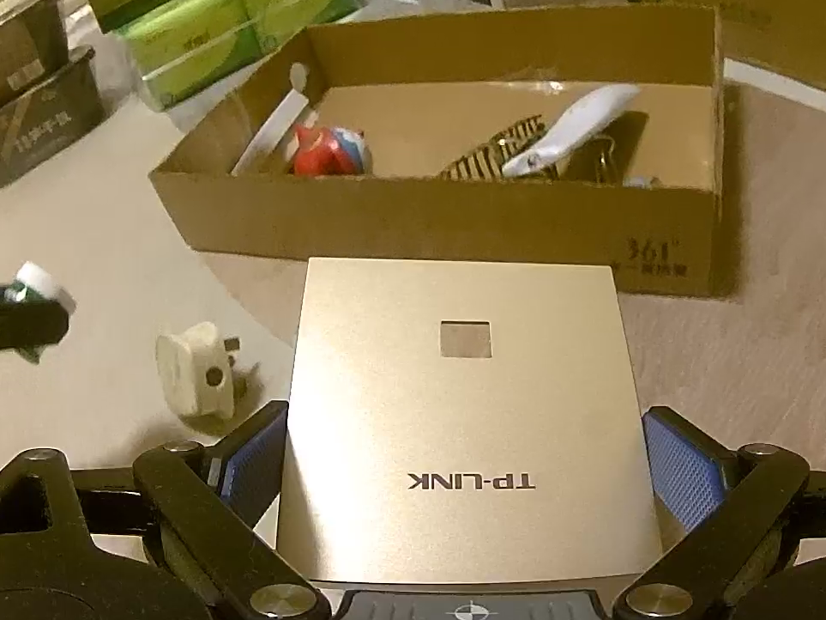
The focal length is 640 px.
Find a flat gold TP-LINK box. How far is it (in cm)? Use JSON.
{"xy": [464, 423], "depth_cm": 12.3}
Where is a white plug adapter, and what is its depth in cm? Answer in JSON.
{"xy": [198, 367], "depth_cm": 27.6}
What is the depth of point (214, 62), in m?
0.623
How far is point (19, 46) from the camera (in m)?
0.541
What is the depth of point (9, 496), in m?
0.066
